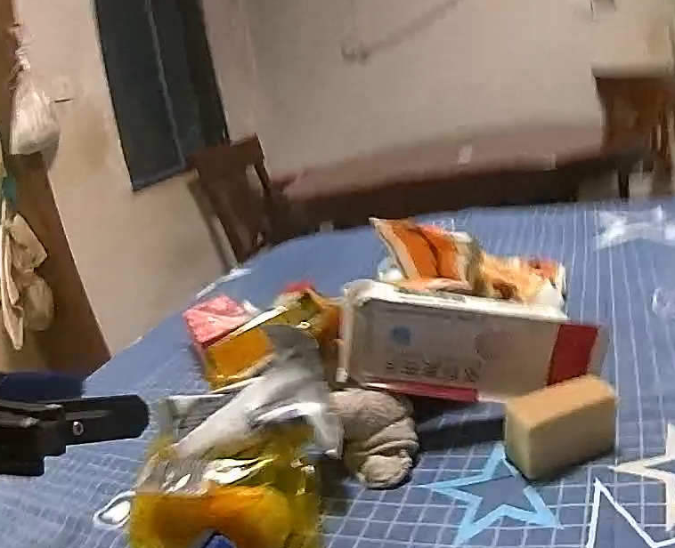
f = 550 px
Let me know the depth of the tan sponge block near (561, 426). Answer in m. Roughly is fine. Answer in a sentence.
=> The tan sponge block near (561, 426) appears at a camera distance of 0.21m.
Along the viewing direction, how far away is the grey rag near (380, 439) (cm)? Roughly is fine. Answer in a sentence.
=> The grey rag near (380, 439) sits 25cm from the camera.
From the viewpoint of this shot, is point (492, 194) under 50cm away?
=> No.
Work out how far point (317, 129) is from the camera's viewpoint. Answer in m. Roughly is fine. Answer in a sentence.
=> The camera sees point (317, 129) at a depth of 2.64m.
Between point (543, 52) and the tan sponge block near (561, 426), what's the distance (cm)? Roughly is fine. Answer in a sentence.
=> In the real scene, point (543, 52) and the tan sponge block near (561, 426) are separated by 227cm, point to point.
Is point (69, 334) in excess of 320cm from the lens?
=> No.
